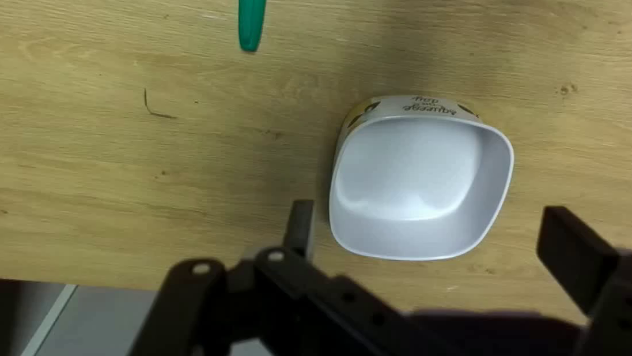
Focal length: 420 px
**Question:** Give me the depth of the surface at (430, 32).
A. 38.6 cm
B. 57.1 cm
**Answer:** A

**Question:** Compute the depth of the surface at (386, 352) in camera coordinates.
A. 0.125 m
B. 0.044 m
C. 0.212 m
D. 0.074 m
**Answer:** D

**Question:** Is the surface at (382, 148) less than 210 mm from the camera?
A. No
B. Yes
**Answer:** A

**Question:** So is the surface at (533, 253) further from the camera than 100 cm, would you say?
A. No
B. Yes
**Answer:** A

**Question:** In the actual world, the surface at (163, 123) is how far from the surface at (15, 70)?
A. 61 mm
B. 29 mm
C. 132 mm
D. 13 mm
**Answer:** C

